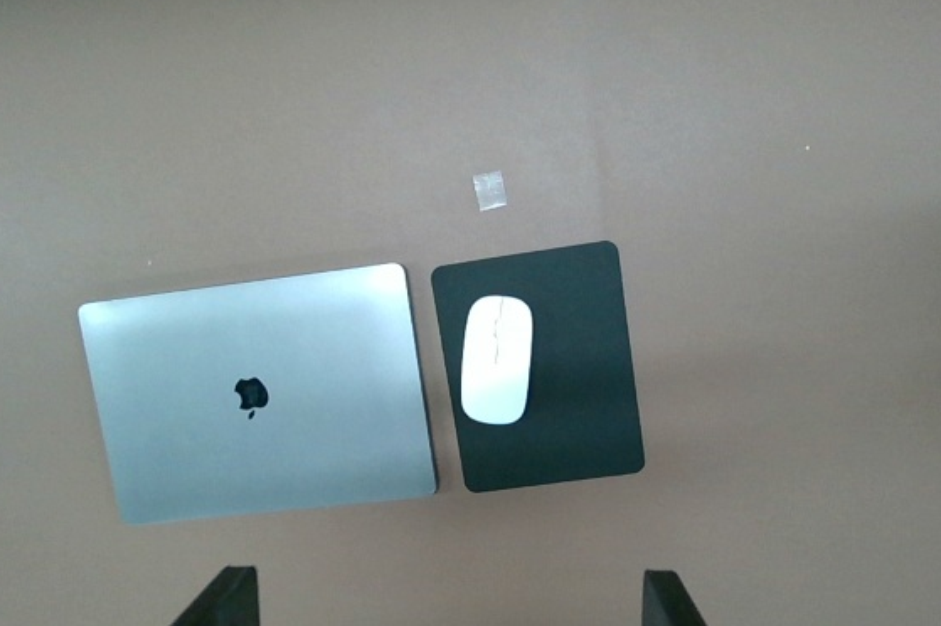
Operator: Suppose you set the laptop and the white mouse one over the other. Which one could be fully concealed beneath the other, the white mouse or the laptop?
A) the laptop
B) the white mouse
Robot: B) the white mouse
Operator: Which piece, right or left, would the laptop land in if the picture were sliced top to bottom at a point between the white mouse and the laptop?
A) left
B) right
Robot: A) left
Operator: Suppose the white mouse and the laptop traded containers that were each made to measure. Which would end up not fitting, the white mouse or the laptop?
A) the white mouse
B) the laptop
Robot: B) the laptop
Operator: Is it wrong to say that the white mouse sits left of the laptop from the camera's point of view?
A) no
B) yes
Robot: B) yes
